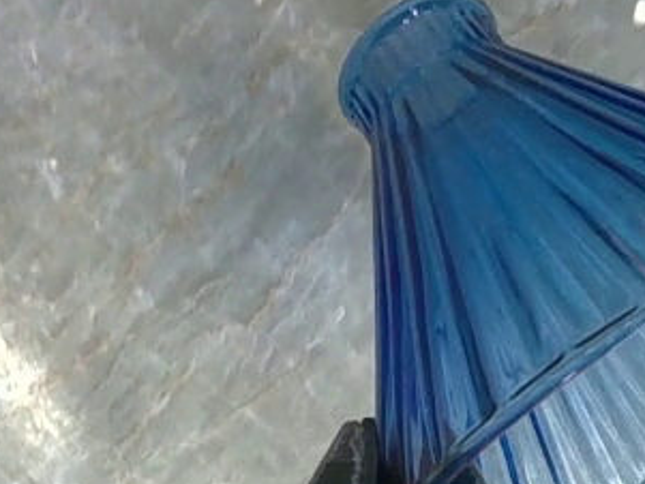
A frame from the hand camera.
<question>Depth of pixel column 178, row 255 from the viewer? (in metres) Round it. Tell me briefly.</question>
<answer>0.26 m or so.</answer>
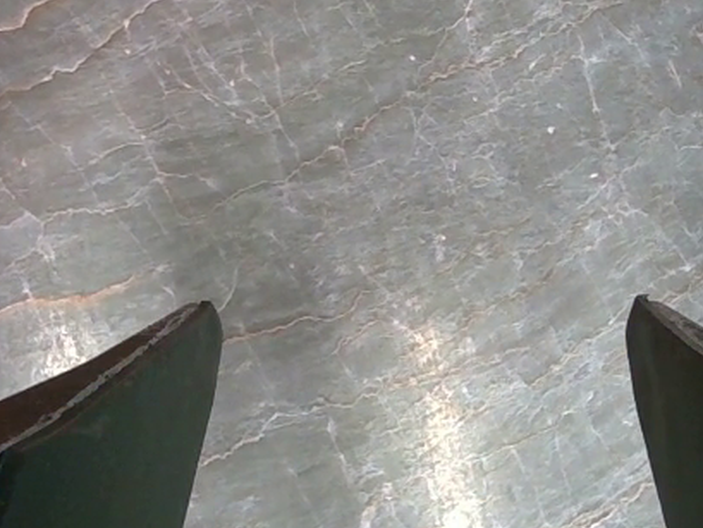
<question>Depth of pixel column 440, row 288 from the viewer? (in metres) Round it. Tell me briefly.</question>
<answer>0.28 m or so.</answer>
